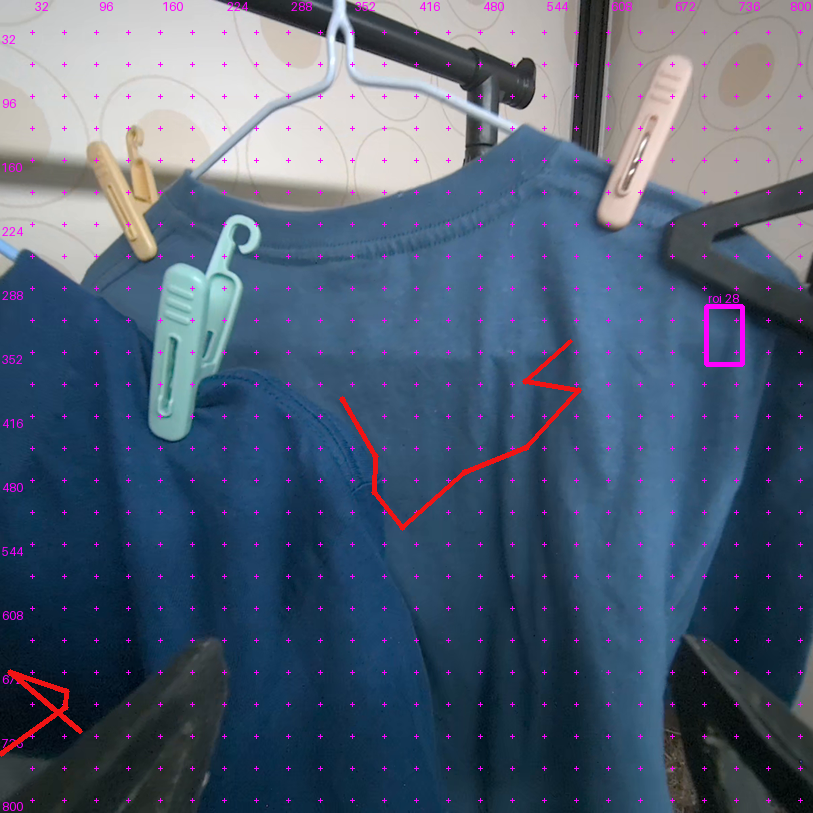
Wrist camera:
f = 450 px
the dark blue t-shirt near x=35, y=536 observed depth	163 mm.
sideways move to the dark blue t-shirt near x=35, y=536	Left 148 mm.
